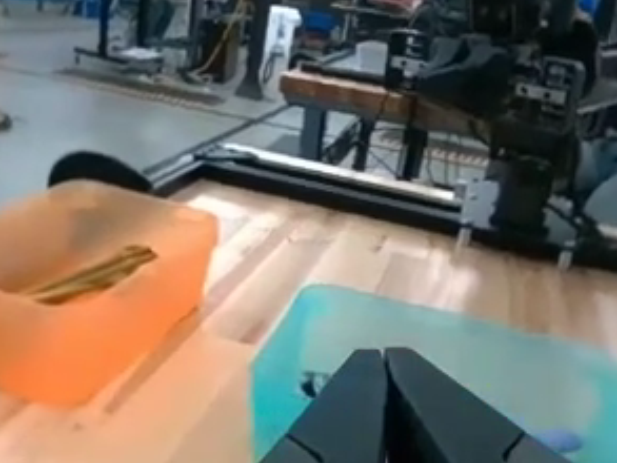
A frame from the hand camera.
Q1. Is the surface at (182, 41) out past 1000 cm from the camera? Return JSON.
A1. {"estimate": false}

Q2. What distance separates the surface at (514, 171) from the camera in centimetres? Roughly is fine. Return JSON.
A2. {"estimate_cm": 71}

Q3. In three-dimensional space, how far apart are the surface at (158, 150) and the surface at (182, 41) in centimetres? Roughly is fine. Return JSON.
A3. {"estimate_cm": 182}

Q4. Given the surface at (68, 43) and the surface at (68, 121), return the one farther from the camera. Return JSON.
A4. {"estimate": "surface at (68, 43)"}

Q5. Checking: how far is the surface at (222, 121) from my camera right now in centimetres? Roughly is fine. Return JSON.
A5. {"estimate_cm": 478}

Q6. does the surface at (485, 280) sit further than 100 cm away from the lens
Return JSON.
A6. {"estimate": false}

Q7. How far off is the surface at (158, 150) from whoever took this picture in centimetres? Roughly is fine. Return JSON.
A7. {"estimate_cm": 392}

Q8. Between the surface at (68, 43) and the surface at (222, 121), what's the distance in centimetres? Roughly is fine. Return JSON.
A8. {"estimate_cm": 181}

